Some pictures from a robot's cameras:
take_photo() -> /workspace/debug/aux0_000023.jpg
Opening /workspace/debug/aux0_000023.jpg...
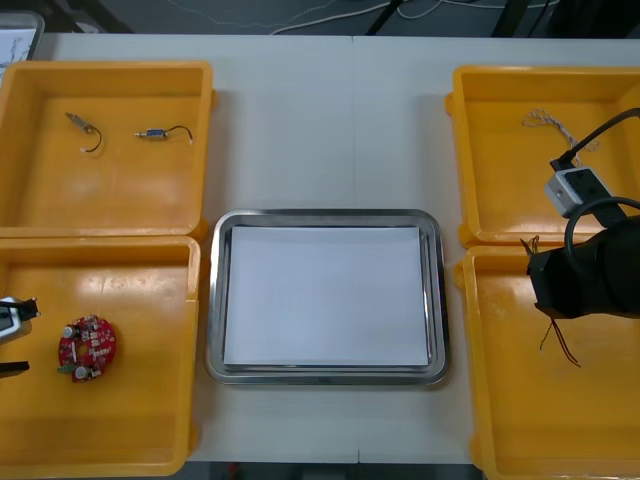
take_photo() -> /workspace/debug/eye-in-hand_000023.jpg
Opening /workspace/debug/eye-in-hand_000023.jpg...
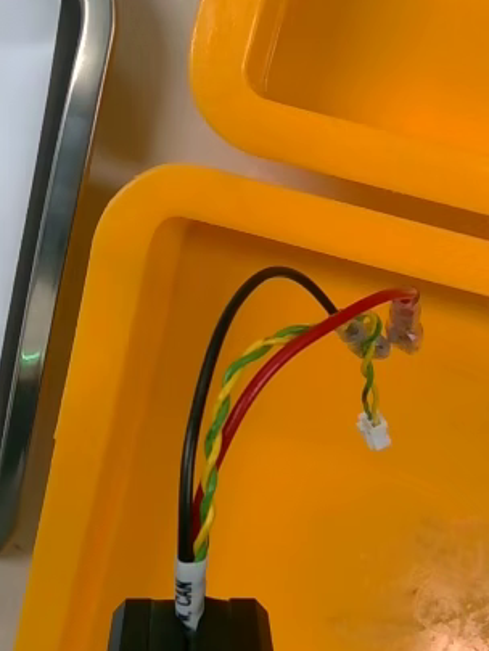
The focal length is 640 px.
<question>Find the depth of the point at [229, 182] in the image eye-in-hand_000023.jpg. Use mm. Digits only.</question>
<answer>176</answer>
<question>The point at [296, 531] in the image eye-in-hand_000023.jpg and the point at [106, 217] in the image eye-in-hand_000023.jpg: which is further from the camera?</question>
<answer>point at [296, 531] in the image eye-in-hand_000023.jpg</answer>
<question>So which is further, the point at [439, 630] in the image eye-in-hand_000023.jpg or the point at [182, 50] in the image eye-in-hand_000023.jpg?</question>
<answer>point at [439, 630] in the image eye-in-hand_000023.jpg</answer>
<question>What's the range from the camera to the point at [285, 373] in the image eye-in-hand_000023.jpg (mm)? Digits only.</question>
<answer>258</answer>
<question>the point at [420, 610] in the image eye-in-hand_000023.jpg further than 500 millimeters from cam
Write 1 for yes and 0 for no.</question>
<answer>0</answer>
